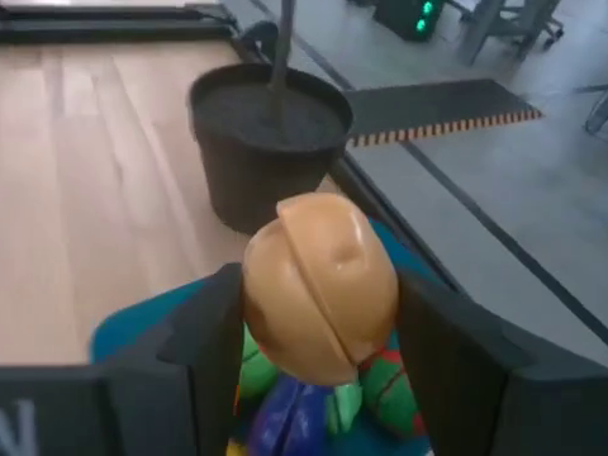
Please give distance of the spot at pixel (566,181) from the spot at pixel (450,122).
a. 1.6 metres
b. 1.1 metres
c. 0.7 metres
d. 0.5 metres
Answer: c.
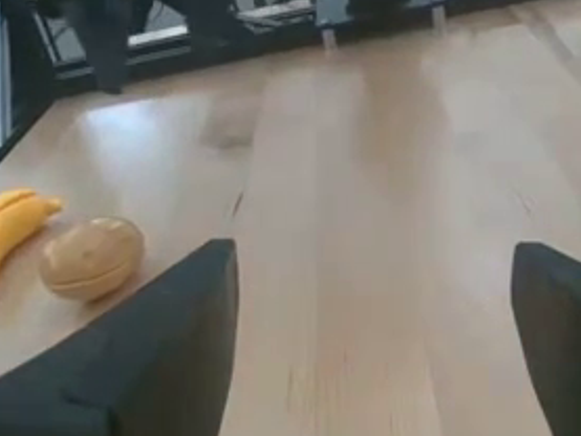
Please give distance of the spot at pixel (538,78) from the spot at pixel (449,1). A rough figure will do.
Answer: 0.2 metres.
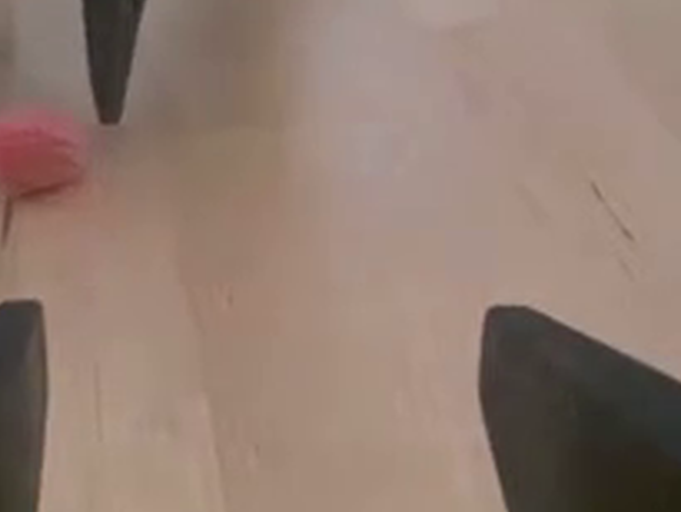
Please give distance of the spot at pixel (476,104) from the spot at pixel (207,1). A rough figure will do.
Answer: 0.1 metres.
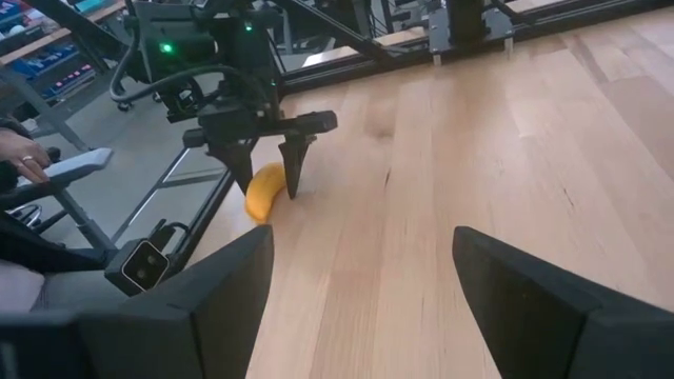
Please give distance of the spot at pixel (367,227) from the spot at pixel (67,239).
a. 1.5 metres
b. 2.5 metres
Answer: b.
